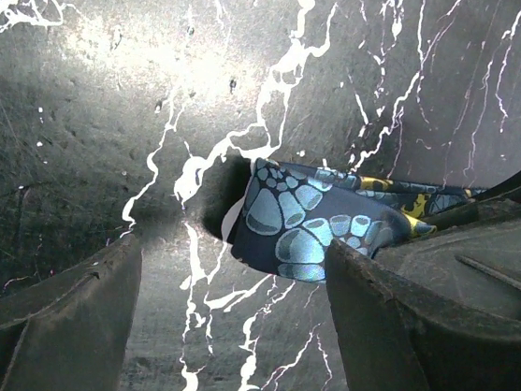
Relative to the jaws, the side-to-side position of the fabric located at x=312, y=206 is 3.3 cm right.
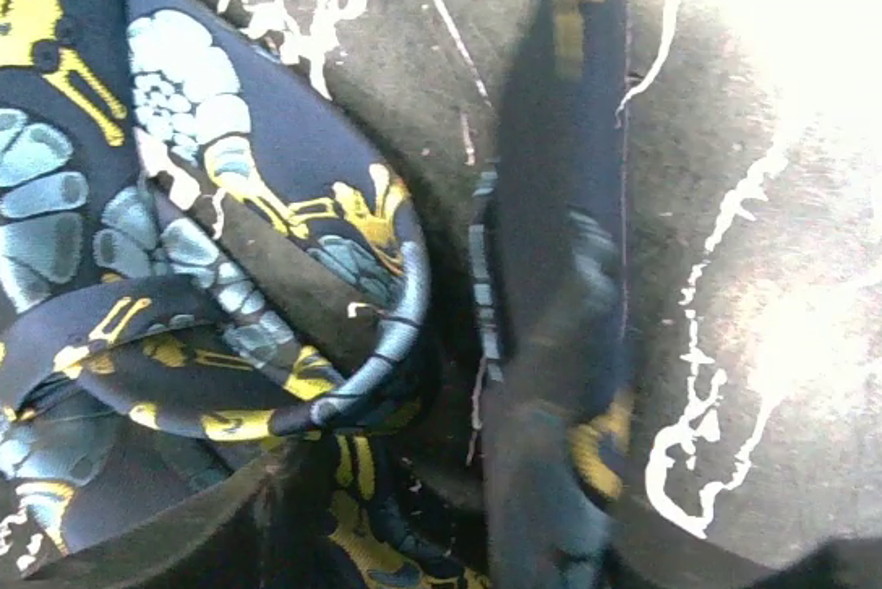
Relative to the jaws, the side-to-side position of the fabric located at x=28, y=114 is 7.5 cm left.
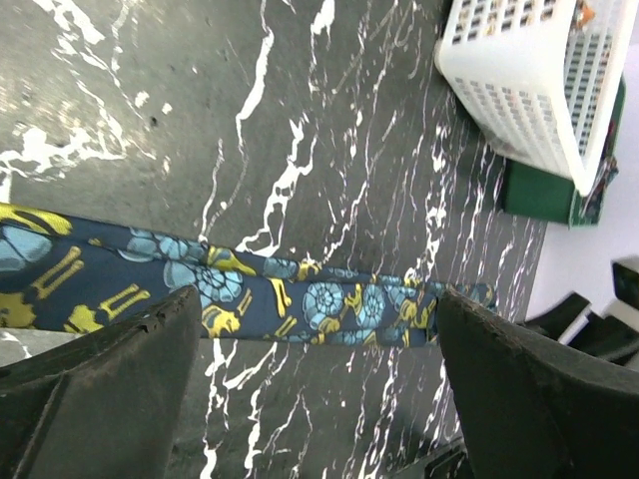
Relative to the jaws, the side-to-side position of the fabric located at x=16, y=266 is 9.6 cm left.
